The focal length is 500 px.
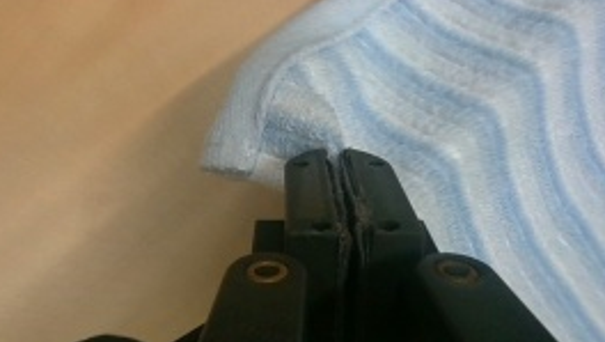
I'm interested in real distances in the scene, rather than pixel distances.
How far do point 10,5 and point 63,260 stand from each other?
103 millimetres

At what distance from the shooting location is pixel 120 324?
16.6 cm

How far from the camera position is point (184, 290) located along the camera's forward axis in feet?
0.56

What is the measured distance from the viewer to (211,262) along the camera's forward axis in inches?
6.87

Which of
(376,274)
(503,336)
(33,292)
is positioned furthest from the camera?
(33,292)

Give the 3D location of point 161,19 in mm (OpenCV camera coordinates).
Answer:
(-56, -60, 197)

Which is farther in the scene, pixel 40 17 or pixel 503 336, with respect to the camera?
pixel 40 17

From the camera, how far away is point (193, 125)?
7.34 inches

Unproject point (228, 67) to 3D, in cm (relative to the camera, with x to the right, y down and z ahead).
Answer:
(-2.9, -4.0, 19.4)

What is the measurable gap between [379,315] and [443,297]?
17mm

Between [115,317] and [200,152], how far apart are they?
0.212 ft

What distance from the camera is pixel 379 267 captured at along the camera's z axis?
0.08m

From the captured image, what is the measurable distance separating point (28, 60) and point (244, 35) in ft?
0.27

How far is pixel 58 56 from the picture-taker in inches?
7.40

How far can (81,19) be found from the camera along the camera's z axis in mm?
193

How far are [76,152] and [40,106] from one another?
23 mm

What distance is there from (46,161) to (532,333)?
169 millimetres

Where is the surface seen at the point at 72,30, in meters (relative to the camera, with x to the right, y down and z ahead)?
(-0.090, -0.055, 0.191)

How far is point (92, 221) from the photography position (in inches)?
6.83

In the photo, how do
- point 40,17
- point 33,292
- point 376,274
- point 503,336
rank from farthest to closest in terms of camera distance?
point 40,17, point 33,292, point 376,274, point 503,336

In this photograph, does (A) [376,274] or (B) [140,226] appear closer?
(A) [376,274]

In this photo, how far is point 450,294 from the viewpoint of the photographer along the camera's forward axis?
0.07 m

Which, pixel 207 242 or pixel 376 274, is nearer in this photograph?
pixel 376 274
